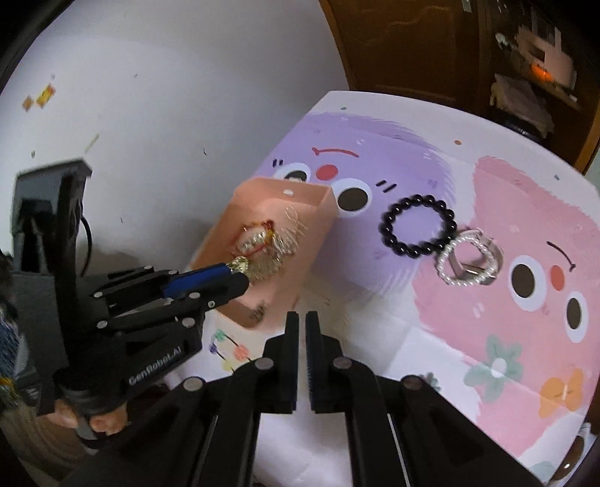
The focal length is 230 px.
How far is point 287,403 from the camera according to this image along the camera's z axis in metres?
0.065

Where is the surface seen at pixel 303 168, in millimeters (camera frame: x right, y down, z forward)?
(4, -140, 336)

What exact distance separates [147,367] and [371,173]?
1.038ft

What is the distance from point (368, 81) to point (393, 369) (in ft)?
5.194

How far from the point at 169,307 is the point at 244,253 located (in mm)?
179

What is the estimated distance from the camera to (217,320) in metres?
0.274

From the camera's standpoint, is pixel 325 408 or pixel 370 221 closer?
pixel 325 408

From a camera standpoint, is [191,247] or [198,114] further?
[191,247]

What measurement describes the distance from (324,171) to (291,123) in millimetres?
856

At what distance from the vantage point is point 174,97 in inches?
20.21

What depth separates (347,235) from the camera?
264 mm

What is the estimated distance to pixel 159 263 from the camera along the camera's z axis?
72.8 cm

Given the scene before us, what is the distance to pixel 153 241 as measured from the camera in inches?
26.81

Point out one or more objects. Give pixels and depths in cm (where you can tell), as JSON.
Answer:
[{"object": "watch", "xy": [467, 262]}, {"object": "cartoon mat", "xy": [506, 300]}, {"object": "black bead bracelet", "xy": [418, 232]}, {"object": "white wall", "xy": [150, 112], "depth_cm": 48.1}]

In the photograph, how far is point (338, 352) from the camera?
0.286ft

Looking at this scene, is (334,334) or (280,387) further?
(334,334)

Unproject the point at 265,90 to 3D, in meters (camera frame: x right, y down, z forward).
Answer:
(-0.148, -0.709, 0.772)

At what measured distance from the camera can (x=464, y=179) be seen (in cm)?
23.9
